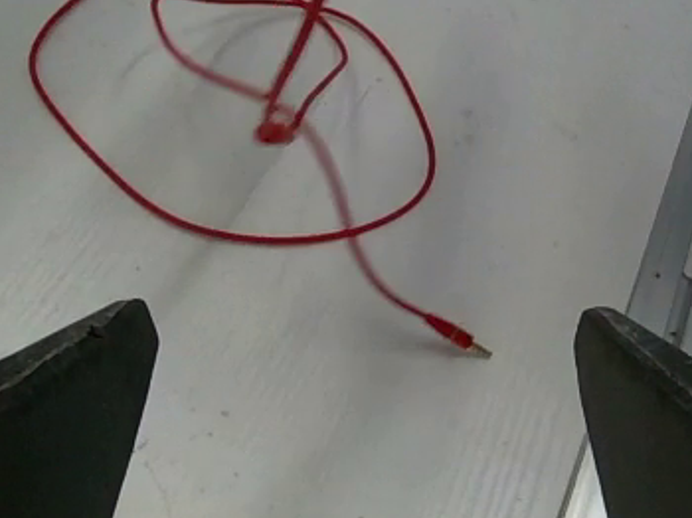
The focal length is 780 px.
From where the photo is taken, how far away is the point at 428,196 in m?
0.361

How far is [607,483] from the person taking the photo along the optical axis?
127 millimetres

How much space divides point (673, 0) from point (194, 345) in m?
0.344

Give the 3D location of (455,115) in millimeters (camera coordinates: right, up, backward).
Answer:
(55, 72, -385)

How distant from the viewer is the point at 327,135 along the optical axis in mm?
370

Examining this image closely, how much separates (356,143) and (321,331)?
3.87 inches

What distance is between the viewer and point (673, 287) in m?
0.356

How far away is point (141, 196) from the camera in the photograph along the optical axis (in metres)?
0.343

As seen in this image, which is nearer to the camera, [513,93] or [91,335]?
[91,335]

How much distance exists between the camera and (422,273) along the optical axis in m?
0.341

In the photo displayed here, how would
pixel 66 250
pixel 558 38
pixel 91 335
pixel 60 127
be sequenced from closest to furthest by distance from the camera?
pixel 91 335 < pixel 66 250 < pixel 60 127 < pixel 558 38

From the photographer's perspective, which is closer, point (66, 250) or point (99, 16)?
point (66, 250)

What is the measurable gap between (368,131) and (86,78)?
0.446 feet

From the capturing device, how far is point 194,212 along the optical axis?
0.343m

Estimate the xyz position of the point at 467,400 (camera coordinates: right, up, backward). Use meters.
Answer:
(0.050, -0.058, -0.316)

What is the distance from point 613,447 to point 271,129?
27.2cm

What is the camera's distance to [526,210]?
0.364 meters

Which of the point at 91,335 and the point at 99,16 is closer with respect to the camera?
the point at 91,335

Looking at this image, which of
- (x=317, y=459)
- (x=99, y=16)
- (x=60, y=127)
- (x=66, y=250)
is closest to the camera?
(x=317, y=459)

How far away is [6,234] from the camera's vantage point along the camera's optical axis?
1.074 feet

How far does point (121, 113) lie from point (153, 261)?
0.079 m

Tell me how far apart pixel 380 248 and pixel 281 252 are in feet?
0.143

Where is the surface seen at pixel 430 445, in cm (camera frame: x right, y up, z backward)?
(3.3, -7.3, -30.5)
